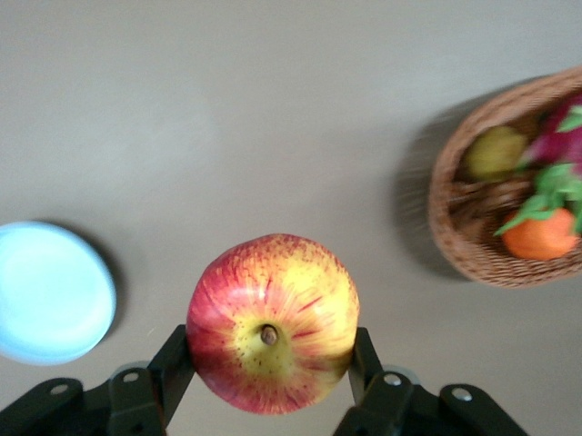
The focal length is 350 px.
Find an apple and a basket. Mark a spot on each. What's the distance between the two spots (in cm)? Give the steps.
Apple: pixel (274, 309), depth ~ 12.7 cm
Basket: pixel (479, 256), depth ~ 44.5 cm
Gap across the image ~ 24.3 cm
Depth gap = 44.5 - 12.7 = 31.8 cm
Distance = sqrt(gap across the image**2 + depth gap**2) = sqrt(24.3**2 + 31.8**2) = 40.0 cm
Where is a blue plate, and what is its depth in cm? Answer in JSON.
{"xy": [57, 288], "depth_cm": 48.3}
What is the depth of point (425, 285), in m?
0.505
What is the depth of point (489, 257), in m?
0.453
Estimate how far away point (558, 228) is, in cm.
40.9
